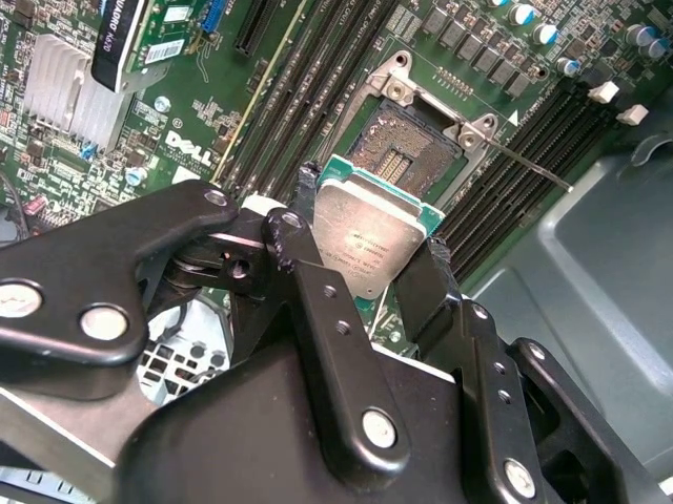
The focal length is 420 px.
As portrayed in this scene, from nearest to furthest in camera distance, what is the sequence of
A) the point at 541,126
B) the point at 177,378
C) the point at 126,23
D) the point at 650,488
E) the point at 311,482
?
the point at 311,482 → the point at 650,488 → the point at 126,23 → the point at 541,126 → the point at 177,378

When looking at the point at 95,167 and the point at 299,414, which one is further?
the point at 95,167

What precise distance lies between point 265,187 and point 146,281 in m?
0.154

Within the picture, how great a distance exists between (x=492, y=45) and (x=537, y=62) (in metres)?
0.025

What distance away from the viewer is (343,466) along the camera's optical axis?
0.059 meters

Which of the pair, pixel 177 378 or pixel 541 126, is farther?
pixel 177 378

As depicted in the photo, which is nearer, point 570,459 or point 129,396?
point 129,396

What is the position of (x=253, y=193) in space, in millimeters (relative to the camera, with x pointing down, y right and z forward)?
(-32, -46, 235)

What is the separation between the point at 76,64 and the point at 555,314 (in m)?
0.262

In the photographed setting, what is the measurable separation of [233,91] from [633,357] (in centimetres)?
21.4

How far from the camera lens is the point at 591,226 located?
8.42 inches

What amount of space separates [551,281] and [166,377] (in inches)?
10.15

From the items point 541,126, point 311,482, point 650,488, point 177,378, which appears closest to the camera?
point 311,482

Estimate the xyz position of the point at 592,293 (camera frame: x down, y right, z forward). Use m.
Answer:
(0.020, 0.119, 0.191)

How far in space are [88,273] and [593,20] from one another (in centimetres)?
23.1

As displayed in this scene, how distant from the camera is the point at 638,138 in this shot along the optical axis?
0.207 metres

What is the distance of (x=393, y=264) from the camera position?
0.494 feet

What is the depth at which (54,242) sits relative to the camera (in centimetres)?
7.0

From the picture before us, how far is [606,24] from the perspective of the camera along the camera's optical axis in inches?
7.54

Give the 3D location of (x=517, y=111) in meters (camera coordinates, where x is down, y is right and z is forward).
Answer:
(-0.071, 0.094, 0.213)

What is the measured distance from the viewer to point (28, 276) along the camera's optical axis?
6.1 centimetres

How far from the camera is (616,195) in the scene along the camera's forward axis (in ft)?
0.686

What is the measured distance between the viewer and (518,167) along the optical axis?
0.224 metres
